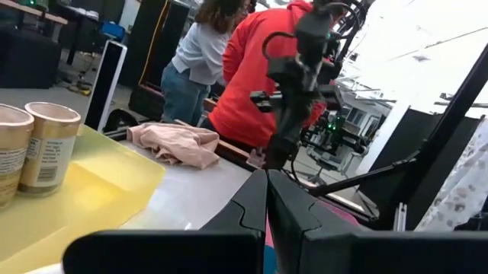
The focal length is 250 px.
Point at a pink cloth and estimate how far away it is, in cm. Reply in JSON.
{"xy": [180, 144], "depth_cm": 58.4}
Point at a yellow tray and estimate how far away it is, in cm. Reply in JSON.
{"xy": [112, 180], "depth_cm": 41.9}
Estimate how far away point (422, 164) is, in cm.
67.3
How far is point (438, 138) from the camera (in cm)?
65.7
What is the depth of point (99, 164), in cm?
42.5
